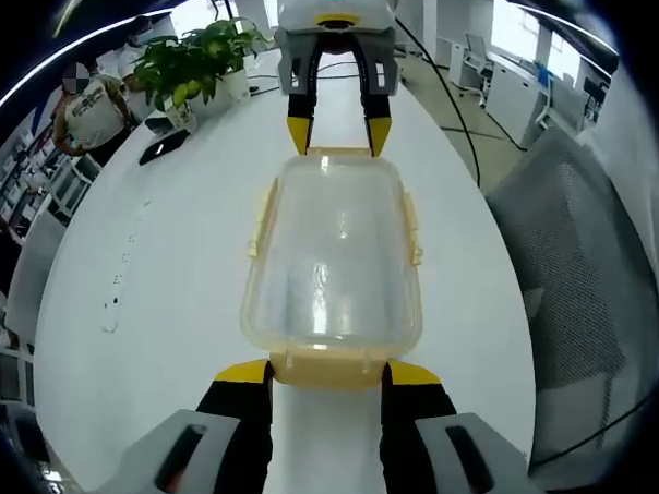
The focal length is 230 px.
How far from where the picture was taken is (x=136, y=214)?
346 mm

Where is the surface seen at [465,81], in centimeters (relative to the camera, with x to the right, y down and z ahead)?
(199.0, -246.1, 228.2)

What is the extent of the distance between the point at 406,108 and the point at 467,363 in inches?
20.13

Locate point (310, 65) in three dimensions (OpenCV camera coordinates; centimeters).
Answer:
(-1.5, -15.1, 14.8)

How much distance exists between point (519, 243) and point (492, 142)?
2278 millimetres

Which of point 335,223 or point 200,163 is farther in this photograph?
point 200,163

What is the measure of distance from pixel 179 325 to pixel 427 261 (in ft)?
0.989

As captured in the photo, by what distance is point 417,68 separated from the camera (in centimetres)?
301.5

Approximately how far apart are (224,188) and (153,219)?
0.154 m

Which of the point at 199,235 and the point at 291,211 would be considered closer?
the point at 291,211

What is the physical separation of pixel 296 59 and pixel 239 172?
0.248 m

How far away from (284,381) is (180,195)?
381 mm

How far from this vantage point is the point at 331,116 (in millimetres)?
433

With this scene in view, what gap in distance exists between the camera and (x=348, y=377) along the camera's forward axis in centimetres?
10.7

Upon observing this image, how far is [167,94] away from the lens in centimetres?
41.7

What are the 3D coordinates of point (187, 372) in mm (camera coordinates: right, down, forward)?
(-159, 138, 194)

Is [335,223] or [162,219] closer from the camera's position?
[335,223]

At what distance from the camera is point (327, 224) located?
0.167m

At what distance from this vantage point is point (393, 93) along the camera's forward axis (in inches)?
6.40

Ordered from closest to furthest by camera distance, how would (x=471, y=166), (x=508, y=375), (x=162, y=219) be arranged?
(x=508, y=375)
(x=162, y=219)
(x=471, y=166)

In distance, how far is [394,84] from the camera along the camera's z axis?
0.156m

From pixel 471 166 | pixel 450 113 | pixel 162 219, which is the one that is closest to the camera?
pixel 162 219

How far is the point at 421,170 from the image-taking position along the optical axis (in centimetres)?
32.3
